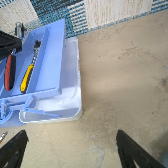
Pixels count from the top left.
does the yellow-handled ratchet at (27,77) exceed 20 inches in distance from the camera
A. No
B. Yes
A.

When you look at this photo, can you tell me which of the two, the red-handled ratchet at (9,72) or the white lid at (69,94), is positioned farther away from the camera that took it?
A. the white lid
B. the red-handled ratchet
A.

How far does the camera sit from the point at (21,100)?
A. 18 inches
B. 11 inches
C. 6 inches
C.

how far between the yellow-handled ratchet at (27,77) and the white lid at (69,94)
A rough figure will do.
5 inches.

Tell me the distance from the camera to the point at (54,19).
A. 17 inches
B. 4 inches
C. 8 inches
A.

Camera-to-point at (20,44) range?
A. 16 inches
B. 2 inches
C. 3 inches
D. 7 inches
D.

